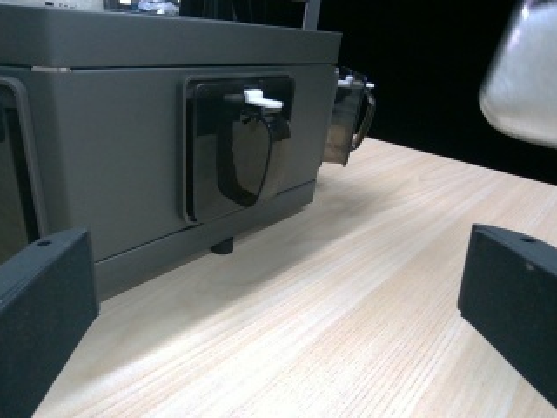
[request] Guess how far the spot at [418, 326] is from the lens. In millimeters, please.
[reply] 207 mm
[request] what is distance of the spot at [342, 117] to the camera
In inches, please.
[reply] 12.6 in
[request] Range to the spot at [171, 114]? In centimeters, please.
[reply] 17.7 cm
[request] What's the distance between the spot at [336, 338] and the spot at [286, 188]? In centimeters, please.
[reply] 12.8 cm
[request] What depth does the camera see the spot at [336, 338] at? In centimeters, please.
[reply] 19.0 cm
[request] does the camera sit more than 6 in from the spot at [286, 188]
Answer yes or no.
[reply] yes
